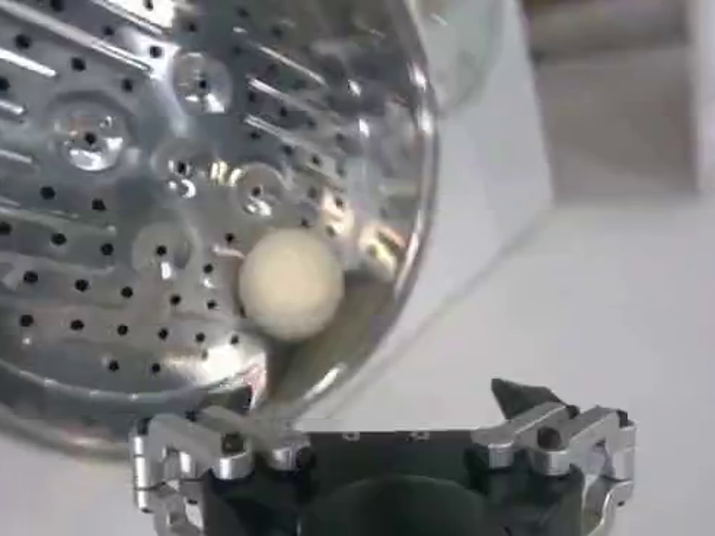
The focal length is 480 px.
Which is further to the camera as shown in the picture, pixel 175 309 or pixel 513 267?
pixel 513 267

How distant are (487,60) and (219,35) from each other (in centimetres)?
40.9

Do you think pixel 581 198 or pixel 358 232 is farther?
pixel 581 198

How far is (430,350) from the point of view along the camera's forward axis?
630 mm

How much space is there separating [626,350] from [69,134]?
0.612 metres

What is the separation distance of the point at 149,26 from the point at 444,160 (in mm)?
387

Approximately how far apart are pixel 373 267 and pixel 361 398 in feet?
0.934

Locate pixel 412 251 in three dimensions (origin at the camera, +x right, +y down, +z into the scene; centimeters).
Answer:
(3.8, -1.1, 33.1)

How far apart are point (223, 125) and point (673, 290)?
63.0cm

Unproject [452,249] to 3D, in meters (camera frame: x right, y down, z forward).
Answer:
(0.123, -0.023, 0.623)

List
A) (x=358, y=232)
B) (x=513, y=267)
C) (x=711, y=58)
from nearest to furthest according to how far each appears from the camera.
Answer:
(x=358, y=232), (x=711, y=58), (x=513, y=267)

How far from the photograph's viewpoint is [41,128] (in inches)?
10.15

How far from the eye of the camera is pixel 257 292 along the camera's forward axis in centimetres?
29.4

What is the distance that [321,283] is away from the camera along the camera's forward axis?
0.302 metres

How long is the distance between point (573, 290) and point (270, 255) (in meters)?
0.559

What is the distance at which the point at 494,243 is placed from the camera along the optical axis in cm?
67.0

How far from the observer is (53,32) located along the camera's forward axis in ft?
0.826

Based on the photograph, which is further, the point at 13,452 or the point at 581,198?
the point at 581,198

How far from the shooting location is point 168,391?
300 millimetres

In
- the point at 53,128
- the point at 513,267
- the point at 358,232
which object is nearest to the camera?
the point at 53,128

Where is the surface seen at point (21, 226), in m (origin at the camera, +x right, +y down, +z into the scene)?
(-0.187, -0.023, 0.259)

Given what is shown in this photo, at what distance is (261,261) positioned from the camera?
0.297 meters

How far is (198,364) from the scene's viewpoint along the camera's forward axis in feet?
1.028
